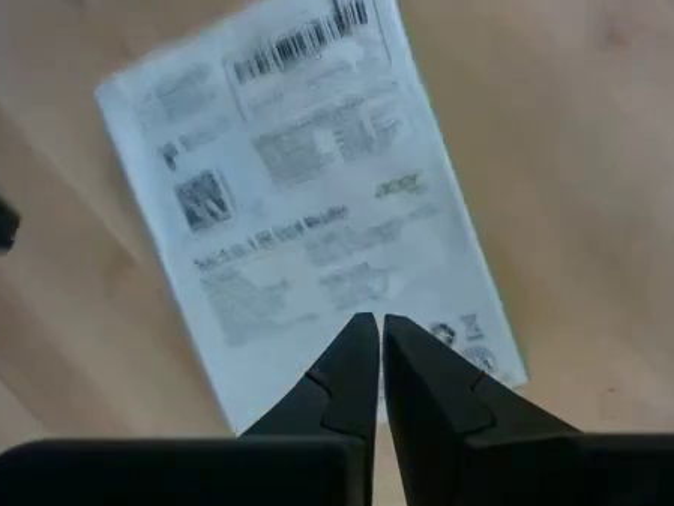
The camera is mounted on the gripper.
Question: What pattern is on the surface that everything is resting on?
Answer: light wood grain

Question: How much distance separates the camera from the flat white printed pack near (x=306, y=183) (centimeters)? Number only.
Answer: 12.6

Question: Between point (x=386, y=308) and the flat white printed pack near (x=306, y=183), how far is it (centimeters)? Number only.
Answer: 3.8

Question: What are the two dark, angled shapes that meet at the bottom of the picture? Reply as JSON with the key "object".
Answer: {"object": "gripper fingers"}

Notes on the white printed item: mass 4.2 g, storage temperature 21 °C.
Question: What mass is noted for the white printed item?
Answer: The noted mass is 4.2 g.

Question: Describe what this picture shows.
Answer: A flat white pack covered in blurry print lies at an angle on a wooden surface, with black gripper fingers reaching in from the bottom.

Question: In this picture, how far from the camera is point (x=386, y=308) (centimeters)? Number only.
Answer: 12.7

